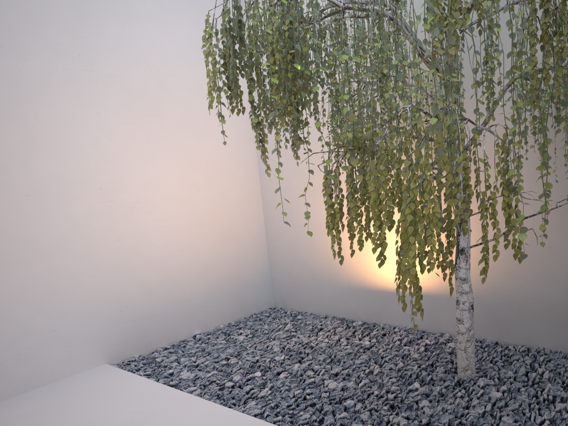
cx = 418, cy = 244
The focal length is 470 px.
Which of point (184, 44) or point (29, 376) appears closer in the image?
point (29, 376)

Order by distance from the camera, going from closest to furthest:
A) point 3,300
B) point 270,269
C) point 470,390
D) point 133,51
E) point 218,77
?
point 218,77 → point 470,390 → point 3,300 → point 133,51 → point 270,269

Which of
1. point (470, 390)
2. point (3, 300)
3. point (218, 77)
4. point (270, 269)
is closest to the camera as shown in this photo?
point (218, 77)

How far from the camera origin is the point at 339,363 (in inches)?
122

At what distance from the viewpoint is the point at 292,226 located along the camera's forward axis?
4166 millimetres

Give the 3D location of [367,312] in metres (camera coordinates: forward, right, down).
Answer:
(3.85, -0.38, 0.56)

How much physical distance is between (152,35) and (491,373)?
343 centimetres

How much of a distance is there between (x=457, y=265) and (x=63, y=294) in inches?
102

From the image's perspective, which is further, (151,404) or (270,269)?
(270,269)

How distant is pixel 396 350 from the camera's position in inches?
126

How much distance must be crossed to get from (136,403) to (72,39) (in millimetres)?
2375

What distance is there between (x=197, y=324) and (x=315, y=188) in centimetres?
148

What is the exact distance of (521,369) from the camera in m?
2.74

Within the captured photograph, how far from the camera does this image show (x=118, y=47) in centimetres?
326

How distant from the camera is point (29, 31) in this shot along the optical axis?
285cm

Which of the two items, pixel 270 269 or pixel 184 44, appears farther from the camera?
pixel 270 269

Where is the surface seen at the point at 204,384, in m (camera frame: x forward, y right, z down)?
(2.90, -1.30, 0.87)

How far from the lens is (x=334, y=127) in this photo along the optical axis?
2453 mm

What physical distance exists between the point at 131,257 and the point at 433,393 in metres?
2.45

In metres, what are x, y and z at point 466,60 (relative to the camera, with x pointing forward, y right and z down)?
(3.00, 0.31, -1.19)

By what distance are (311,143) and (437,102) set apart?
269 cm

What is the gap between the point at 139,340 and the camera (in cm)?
347

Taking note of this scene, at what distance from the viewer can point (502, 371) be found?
9.04 feet
